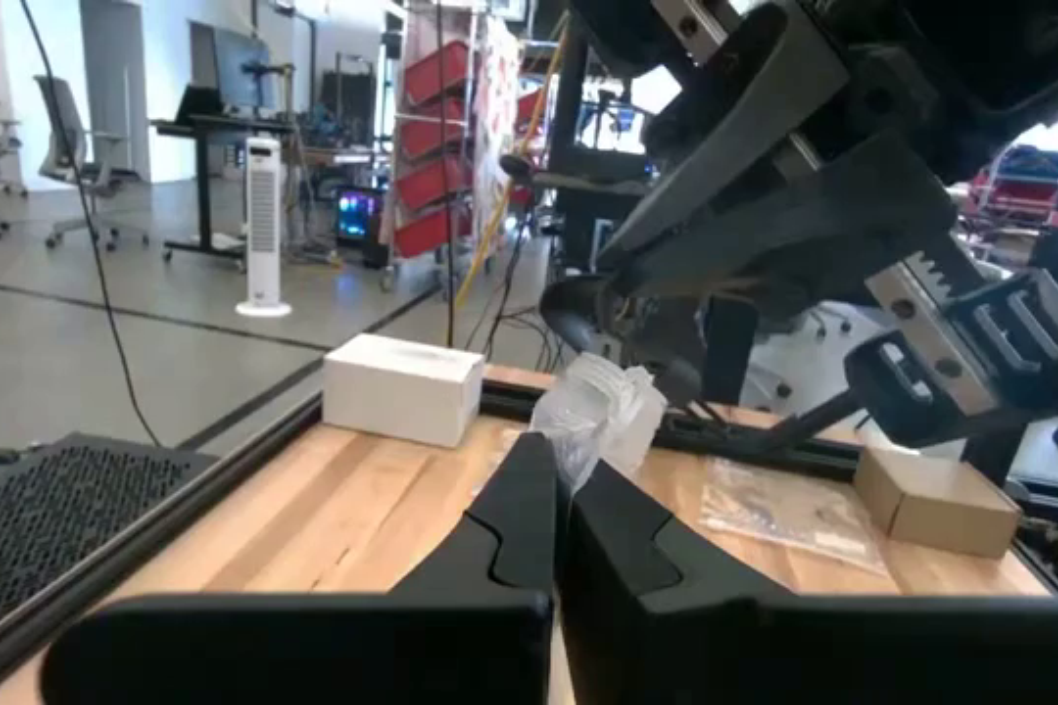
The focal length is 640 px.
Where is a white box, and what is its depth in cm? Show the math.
Position in the image: (402, 384)
Opposite edges: (392, 435), (409, 342)
Span in pixels = √((409 - 392)² + (435 - 342)²) = 95 px
Actual span ≈ 10.9 cm
Depth = focal length × actual span / span in pixels = 640 × 10.9 / 95 = 73.4 cm
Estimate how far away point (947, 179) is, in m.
0.17
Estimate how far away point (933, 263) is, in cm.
16.7
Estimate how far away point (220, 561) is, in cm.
48.0
